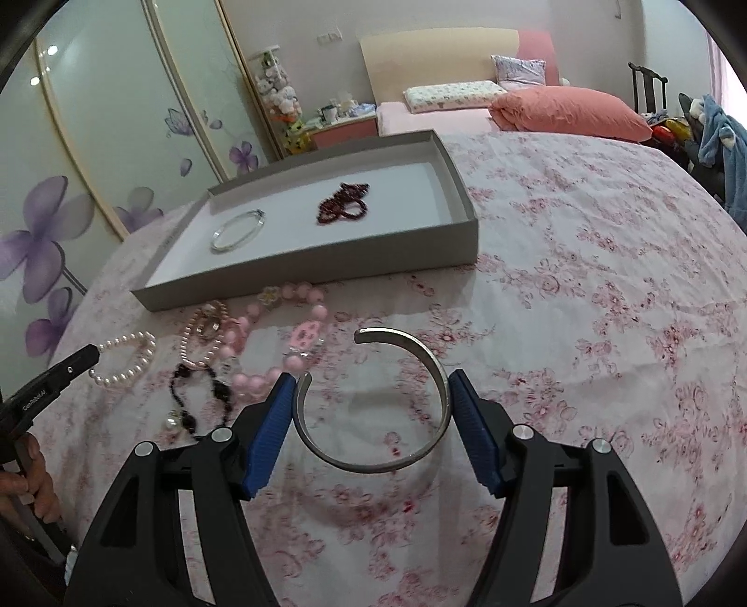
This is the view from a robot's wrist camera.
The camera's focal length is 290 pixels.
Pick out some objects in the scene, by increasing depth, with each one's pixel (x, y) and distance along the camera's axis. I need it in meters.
- silver bangle: [398, 338]; 0.130 m
- black bead bracelet: [221, 391]; 0.158 m
- pink bead bracelet: [307, 339]; 0.167 m
- dark red bead bracelet: [331, 209]; 0.263 m
- white patterned pillow: [482, 94]; 1.317 m
- pink nightstand: [345, 130]; 1.685 m

